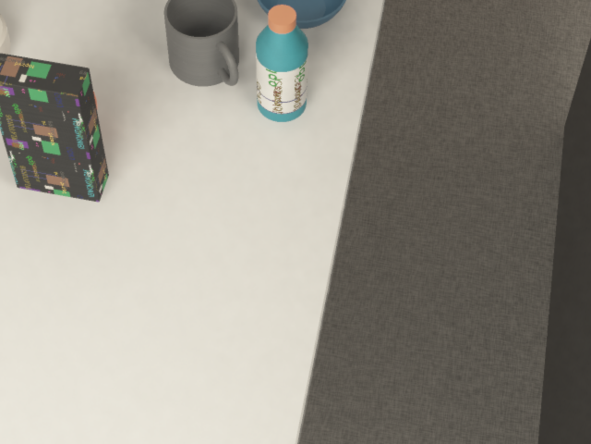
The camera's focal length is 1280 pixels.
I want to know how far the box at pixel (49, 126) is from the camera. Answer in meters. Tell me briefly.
Measured from the camera, the box at pixel (49, 126) is 1.31 meters away.

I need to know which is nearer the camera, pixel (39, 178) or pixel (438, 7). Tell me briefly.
Comparing how far pixel (39, 178) and pixel (438, 7) are from the camera, the nearer is pixel (39, 178).

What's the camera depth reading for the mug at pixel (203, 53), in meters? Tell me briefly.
From where the picture was taken, the mug at pixel (203, 53) is about 1.45 meters away.

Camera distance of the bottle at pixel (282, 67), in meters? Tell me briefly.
The z-distance from the camera to the bottle at pixel (282, 67) is 1.39 meters.

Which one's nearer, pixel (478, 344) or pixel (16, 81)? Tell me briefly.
Weighing pixel (478, 344) against pixel (16, 81) for camera distance, the nearer is pixel (16, 81).

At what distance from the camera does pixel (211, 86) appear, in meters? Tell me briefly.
In camera coordinates, pixel (211, 86) has a depth of 1.50 meters.

